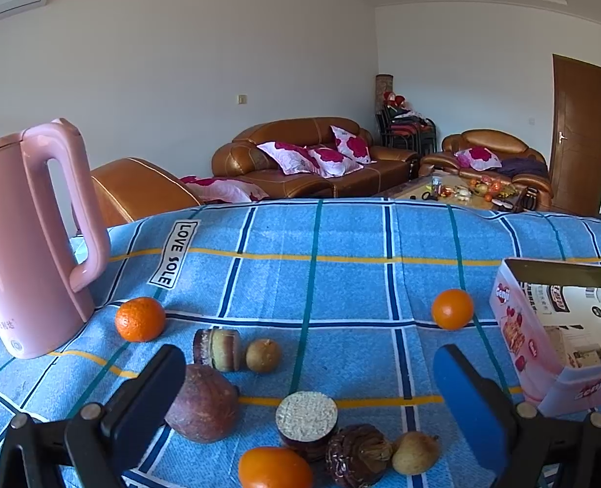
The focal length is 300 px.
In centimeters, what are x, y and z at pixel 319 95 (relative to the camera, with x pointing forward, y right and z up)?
(318.9, 20.9, 173.3)

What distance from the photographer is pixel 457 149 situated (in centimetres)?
323.6

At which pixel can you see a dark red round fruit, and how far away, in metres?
[203, 404], 0.135 metres

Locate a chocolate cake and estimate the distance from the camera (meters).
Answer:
(358, 457), 0.114 meters

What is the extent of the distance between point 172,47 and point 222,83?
1.920 feet

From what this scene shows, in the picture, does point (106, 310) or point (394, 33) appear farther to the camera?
point (394, 33)

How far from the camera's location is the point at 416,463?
11.1 cm

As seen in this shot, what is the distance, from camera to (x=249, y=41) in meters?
2.337

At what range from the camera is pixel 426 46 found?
3.335 metres

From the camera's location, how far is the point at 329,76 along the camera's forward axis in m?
3.220

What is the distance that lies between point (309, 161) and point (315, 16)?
2.145 m

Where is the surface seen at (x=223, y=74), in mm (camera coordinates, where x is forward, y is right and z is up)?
(2264, -681, 1489)

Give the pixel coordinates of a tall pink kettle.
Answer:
[23,235]

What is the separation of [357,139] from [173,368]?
3285mm

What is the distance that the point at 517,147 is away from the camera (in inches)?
109.67

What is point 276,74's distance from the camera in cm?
268.4

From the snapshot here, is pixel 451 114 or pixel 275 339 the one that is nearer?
pixel 275 339

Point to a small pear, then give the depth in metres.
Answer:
(416,451), 0.114 metres

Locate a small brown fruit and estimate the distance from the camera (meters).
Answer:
[263,354], 0.198 meters

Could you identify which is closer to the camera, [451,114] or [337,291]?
[337,291]

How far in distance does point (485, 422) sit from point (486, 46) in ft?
15.077

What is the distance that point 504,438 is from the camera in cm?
4.8
